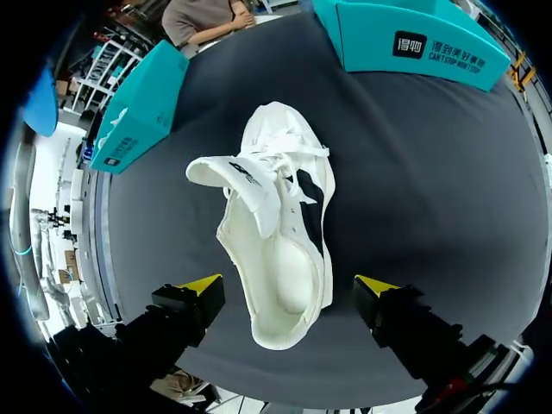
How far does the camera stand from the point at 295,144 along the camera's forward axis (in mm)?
175

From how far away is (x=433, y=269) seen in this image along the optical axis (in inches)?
7.28

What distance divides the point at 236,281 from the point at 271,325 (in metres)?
0.140

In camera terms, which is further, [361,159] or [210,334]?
[210,334]

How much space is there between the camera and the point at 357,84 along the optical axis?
222 millimetres

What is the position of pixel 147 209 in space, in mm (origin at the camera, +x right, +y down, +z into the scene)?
(-354, -8, 349)

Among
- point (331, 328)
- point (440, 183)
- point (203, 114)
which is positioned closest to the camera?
point (440, 183)

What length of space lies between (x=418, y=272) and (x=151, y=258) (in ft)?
1.758

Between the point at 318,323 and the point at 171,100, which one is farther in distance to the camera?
the point at 171,100

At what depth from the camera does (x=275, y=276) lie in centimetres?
16.5

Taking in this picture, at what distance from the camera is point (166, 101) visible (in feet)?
1.006

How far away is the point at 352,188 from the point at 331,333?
21.1 cm

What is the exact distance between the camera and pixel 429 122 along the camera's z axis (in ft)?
0.621

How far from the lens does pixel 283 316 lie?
0.505 feet

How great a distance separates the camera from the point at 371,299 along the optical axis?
0.084 metres

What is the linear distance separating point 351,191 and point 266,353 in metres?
0.300

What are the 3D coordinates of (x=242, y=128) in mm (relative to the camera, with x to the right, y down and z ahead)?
(-79, -141, 275)

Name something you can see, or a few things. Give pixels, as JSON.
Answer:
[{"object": "tongue", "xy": [237, 177]}]
